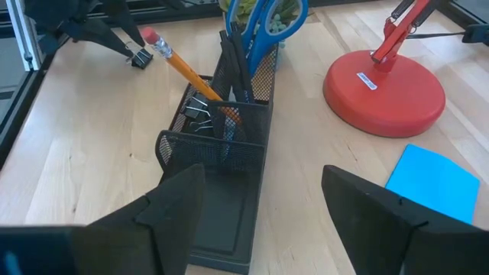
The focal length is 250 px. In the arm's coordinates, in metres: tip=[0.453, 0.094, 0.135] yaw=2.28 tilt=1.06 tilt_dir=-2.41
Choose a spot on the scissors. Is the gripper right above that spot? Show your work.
Scissors: at (267, 38)
Going straight down, the gripper lands at: (261, 262)
Offset right in the image ≈ 0.012 m
Offset up in the image ≈ 0.173 m
Image right, in the arm's axes = (cos(yaw), sin(yaw)) = (cos(2.28), sin(2.28)) = (-0.651, 0.759)
Image up, in the arm's axes = (-sin(yaw), cos(yaw)) = (-0.759, -0.651)
Move = offset right × image right + offset up × image up = 0.012 × (-0.651, 0.759) + 0.173 × (-0.759, -0.651) = (-0.139, -0.104) m
New position = tip + move = (0.453, 0.094) + (-0.139, -0.104) = (0.314, -0.010) m
Length of the move = √((-0.139)² + (-0.104)²) = 0.174 m
Lined up (within 0.02 m)? 0.174 ≥ 0.02, so no
